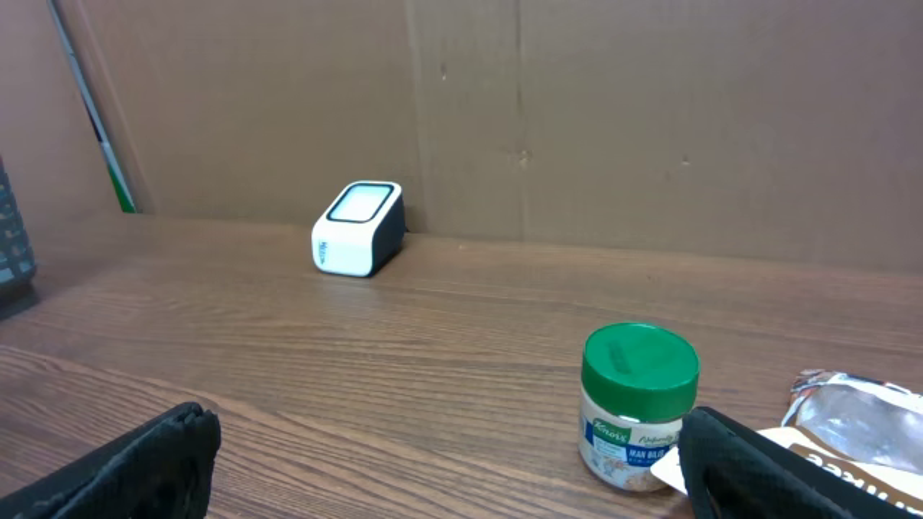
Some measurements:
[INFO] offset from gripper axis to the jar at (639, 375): right 101 mm and down 97 mm
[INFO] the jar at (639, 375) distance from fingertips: 197 mm
